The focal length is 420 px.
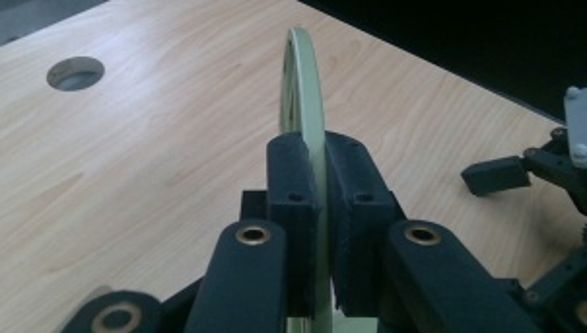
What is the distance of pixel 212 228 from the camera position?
0.921ft

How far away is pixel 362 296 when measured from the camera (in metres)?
0.08

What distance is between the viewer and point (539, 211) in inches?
12.62

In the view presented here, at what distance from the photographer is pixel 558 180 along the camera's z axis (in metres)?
0.28

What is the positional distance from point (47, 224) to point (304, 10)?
0.34 meters

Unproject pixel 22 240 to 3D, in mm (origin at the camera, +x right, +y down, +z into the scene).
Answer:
(-172, 47, 259)

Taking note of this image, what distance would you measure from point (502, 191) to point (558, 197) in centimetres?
4.3

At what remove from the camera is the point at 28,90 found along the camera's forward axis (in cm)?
34.2

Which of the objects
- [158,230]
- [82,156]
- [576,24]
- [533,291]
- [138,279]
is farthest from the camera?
[576,24]

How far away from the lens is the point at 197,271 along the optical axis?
261 millimetres

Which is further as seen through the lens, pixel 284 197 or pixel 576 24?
pixel 576 24

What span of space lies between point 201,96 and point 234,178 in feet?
0.31

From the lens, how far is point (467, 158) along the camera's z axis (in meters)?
0.35

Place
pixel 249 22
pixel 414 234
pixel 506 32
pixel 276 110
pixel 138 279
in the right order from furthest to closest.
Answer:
1. pixel 506 32
2. pixel 249 22
3. pixel 276 110
4. pixel 138 279
5. pixel 414 234

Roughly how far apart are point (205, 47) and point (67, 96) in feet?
0.44

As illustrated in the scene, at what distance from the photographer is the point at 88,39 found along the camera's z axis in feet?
1.29

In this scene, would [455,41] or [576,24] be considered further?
[455,41]

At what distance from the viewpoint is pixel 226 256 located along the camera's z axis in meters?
0.07

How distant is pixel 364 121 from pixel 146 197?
0.613ft

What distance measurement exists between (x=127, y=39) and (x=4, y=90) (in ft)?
0.39

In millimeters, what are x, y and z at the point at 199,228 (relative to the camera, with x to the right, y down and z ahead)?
(-63, 41, 279)

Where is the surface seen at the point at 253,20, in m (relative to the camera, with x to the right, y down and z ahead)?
(-0.043, -0.156, 0.443)

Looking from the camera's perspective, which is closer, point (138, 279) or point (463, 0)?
point (138, 279)
